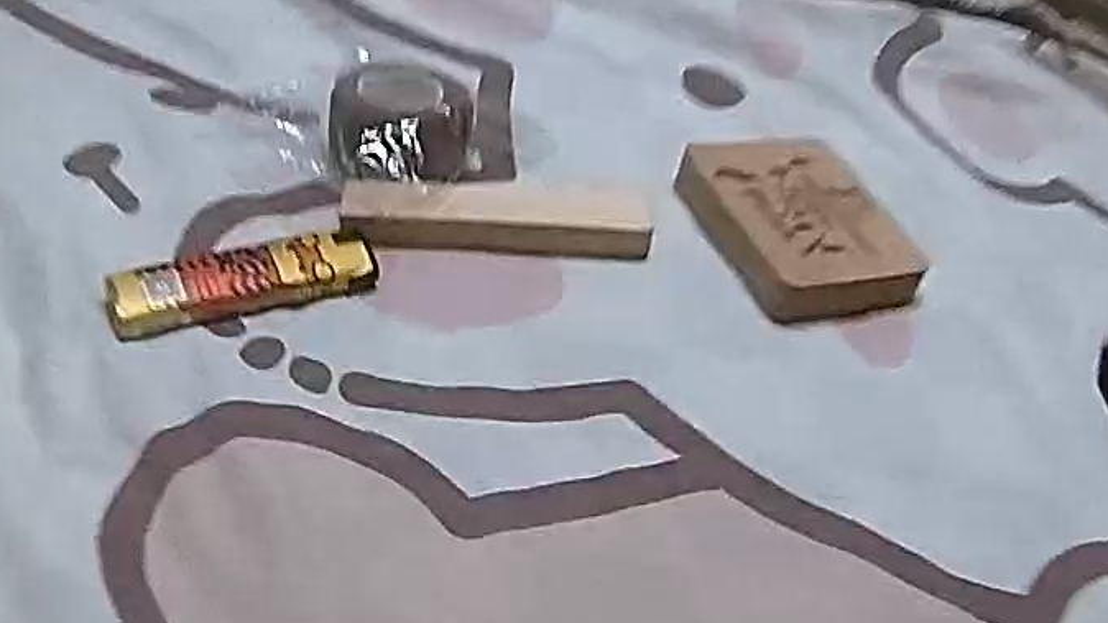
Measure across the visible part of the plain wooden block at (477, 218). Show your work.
Actual size ≈ 9.7 cm
Edges: (339, 214), (651, 223)
Apparent size = √((651 − 339)² + (223 − 214)²) = 312 px
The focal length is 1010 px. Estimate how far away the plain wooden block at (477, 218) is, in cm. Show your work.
Distance = focal length × actual size ÷ apparent size = 1010 × 9.7 ÷ 312 = 31.4 cm
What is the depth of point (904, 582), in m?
0.235
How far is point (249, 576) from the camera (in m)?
0.226
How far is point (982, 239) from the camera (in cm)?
33.3
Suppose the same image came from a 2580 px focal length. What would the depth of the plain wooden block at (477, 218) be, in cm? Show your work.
Distance = focal length × actual size ÷ apparent size = 2580 × 9.7 ÷ 312 = 80.2 cm
